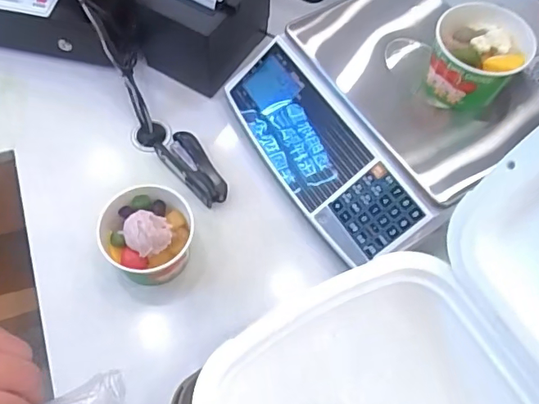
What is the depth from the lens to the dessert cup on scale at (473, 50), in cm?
59.6
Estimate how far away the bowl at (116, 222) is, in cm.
62.1
